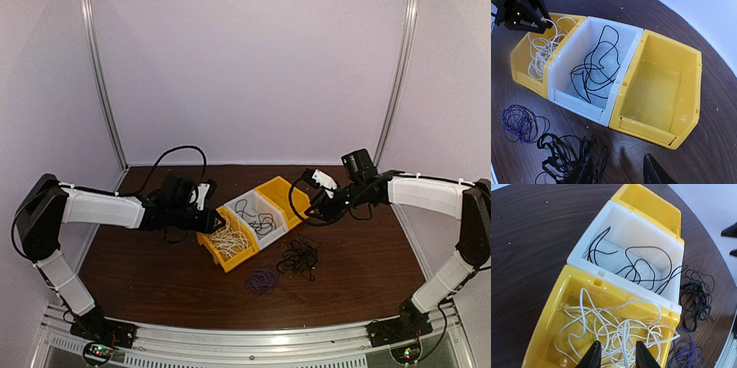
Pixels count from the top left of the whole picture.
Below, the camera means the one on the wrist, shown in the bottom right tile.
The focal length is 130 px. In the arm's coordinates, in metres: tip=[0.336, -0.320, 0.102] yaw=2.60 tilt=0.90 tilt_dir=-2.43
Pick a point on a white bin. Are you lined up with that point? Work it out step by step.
White bin: at (621, 285)
Spot straight below the gripper: (595, 340)
Error right in the picture ≈ 0.006 m
Error up in the picture ≈ 0.056 m
Picture right, in the arm's axes = (cos(yaw), sin(yaw)) = (cos(2.60), sin(2.60)) = (-0.857, 0.516)
Picture up, in the arm's axes = (-sin(yaw), cos(yaw)) = (-0.516, -0.857)
Move = error right × picture right + error up × picture up = 0.006 × (-0.857, 0.516) + 0.056 × (-0.516, -0.857) = (-0.034, -0.045) m
New position = tip + move = (0.336, -0.320) + (-0.034, -0.045) = (0.302, -0.365) m
Length of the move = √((-0.034)² + (-0.045)²) = 0.056 m
Lined up (within 0.02 m)? 0.056 ≥ 0.02, so no
